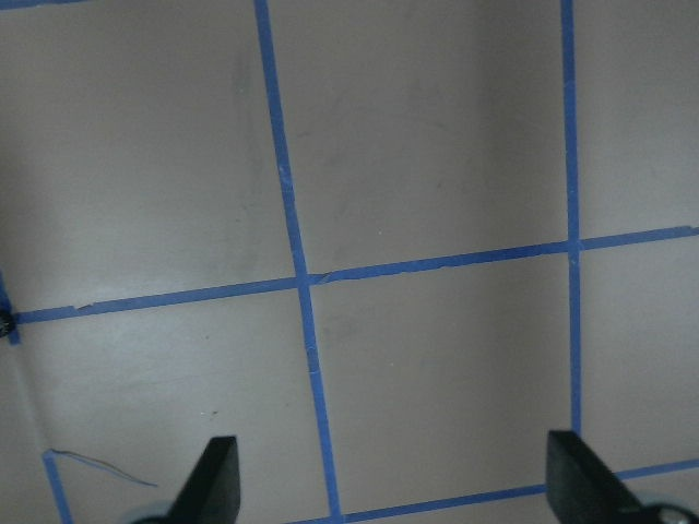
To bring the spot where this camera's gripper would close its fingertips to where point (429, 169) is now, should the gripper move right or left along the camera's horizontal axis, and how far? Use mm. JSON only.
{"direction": "right", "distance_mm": 53}

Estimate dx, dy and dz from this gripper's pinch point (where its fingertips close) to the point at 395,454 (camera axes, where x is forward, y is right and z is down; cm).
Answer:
(31.8, 3.0, 12.4)

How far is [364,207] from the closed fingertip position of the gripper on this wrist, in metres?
0.282

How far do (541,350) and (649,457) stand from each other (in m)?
0.170

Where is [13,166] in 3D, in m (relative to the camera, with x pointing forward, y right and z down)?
(0.394, -0.263, -0.075)

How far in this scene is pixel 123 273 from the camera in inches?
16.53

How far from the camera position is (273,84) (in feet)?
1.297

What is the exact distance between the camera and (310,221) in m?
0.422

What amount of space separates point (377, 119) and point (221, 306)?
7.97 inches

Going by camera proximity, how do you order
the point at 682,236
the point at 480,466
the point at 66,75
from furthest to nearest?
the point at 480,466, the point at 682,236, the point at 66,75

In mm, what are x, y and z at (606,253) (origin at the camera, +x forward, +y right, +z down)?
(448, 225, -7)

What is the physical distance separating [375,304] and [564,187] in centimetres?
18.9

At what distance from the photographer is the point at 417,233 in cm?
43.1

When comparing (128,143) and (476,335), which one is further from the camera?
(476,335)

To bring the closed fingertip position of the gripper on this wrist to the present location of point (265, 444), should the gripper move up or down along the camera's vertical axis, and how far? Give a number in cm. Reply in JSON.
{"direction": "down", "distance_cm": 11.0}

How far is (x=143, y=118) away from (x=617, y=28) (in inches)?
15.03

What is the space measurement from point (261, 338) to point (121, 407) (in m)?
0.138

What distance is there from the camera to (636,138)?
0.426 m

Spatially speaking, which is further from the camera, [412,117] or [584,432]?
[584,432]

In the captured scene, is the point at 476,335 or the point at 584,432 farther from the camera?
the point at 584,432

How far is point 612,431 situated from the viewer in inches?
19.32

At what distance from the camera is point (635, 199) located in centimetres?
43.8

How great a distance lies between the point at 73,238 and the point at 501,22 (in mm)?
382

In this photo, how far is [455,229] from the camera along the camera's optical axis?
43.3 centimetres

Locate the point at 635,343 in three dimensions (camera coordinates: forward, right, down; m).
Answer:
(0.470, 0.263, 0.075)

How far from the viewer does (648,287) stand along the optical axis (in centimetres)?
45.9

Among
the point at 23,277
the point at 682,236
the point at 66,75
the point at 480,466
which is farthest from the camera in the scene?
the point at 480,466
